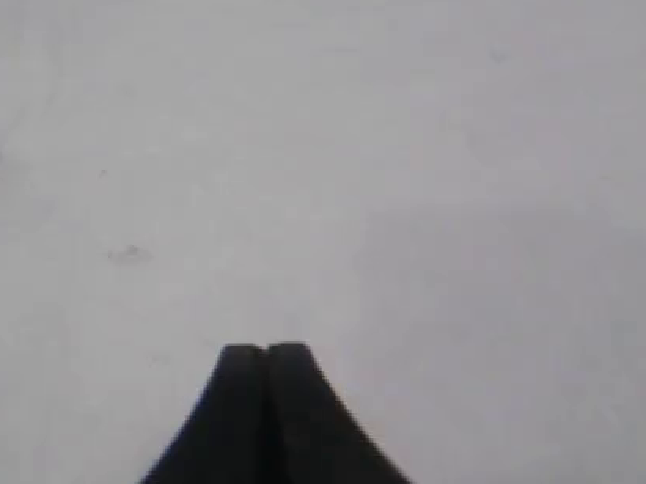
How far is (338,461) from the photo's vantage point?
0.279ft

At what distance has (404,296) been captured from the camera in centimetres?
33.2

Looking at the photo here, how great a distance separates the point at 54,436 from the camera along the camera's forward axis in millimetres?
302

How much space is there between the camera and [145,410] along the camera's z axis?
12.08 inches

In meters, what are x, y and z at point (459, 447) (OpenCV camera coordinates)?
(0.049, 0.074, 0.293)

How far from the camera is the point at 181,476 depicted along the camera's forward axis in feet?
0.268

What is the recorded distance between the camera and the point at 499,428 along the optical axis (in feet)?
0.974

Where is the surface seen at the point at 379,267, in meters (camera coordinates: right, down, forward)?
(0.024, 0.011, 0.340)

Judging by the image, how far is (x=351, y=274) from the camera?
0.339 m

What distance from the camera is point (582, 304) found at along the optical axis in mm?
329

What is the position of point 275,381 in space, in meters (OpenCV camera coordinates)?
(-0.006, 0.018, 0.103)

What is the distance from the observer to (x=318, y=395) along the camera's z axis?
0.328ft
